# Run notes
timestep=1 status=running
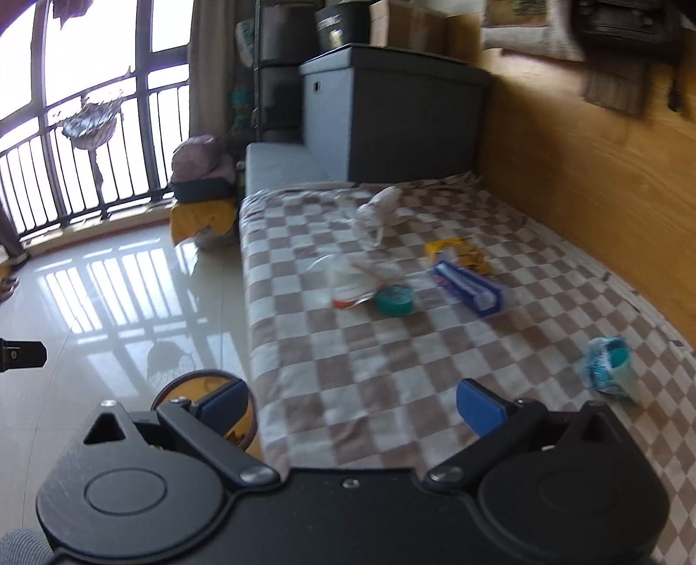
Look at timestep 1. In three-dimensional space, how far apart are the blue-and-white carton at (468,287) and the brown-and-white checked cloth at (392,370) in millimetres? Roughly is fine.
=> about 154 mm
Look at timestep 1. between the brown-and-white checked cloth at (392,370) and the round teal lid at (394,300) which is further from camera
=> the round teal lid
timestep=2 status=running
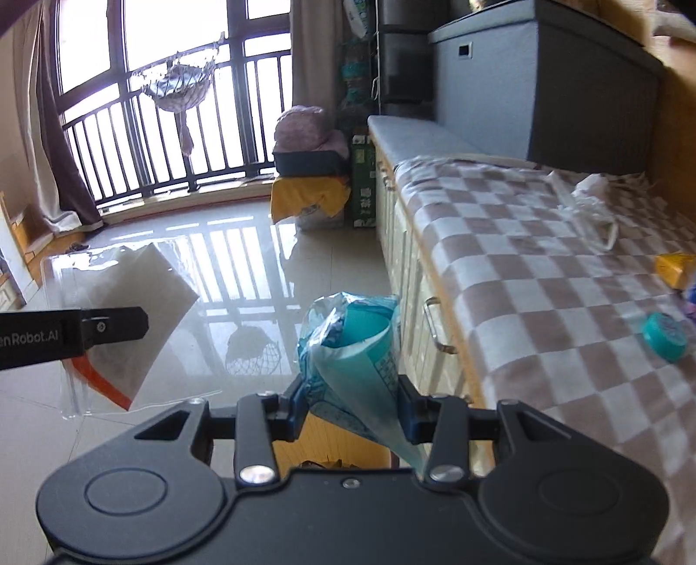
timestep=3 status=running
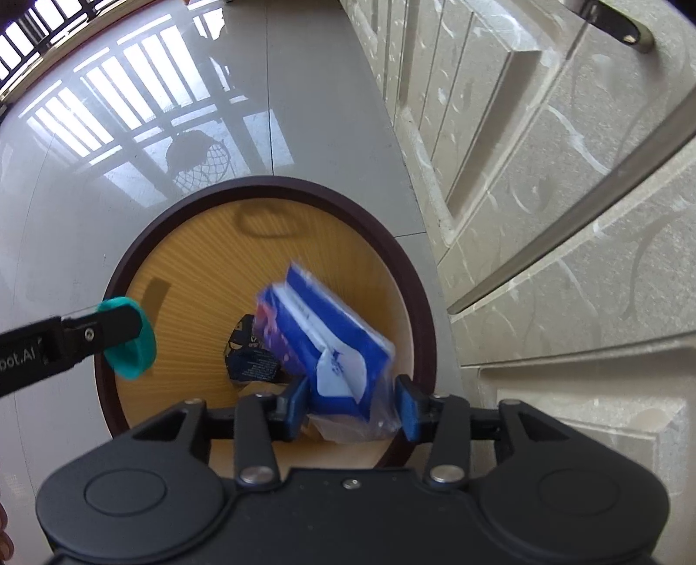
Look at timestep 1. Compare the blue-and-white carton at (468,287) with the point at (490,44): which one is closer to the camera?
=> the blue-and-white carton at (468,287)
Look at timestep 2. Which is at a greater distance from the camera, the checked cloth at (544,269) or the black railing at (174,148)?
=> the black railing
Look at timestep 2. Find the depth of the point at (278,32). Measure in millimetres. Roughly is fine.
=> about 1285 mm
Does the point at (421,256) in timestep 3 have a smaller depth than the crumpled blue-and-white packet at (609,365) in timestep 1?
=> no
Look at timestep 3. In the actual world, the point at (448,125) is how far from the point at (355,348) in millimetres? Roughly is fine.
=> about 222 mm
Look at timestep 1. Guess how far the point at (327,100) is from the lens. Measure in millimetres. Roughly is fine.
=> about 766 mm
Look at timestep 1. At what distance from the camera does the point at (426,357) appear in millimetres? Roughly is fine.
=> about 350 mm
